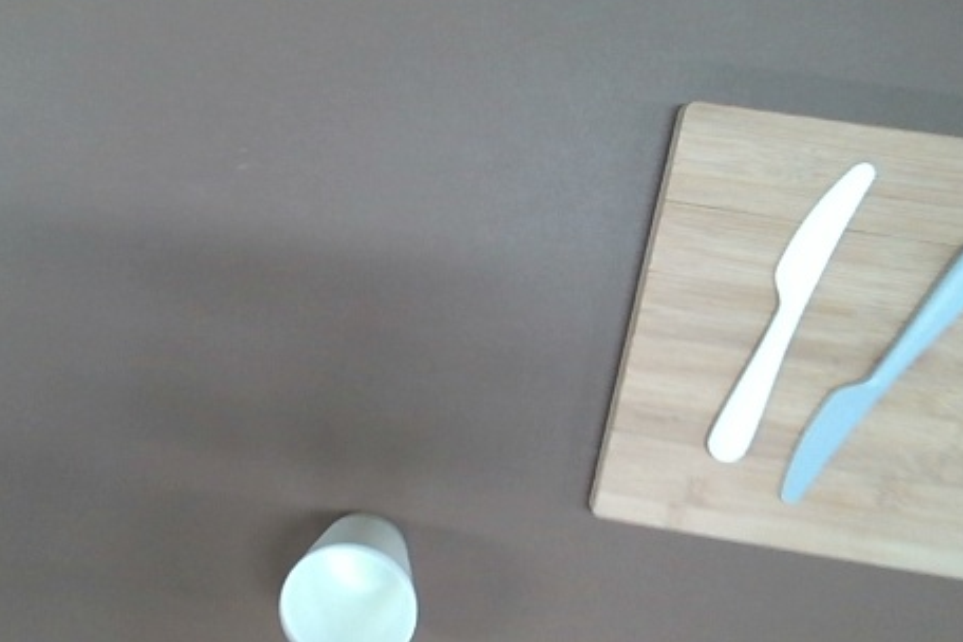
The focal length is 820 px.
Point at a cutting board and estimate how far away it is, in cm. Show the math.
Pixel: (930, 488)
Opposite edges: (814, 554), (883, 129)
Apparent size = √((883 − 814)² + (554 − 129)²) = 431 px
Physical size ≈ 24.1 cm
Distance from the camera = focal length × physical size / apparent size = 820 × 24.1 / 431 = 45.9 cm
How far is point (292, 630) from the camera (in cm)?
46.0
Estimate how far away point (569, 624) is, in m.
0.530
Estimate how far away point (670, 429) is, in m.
0.478
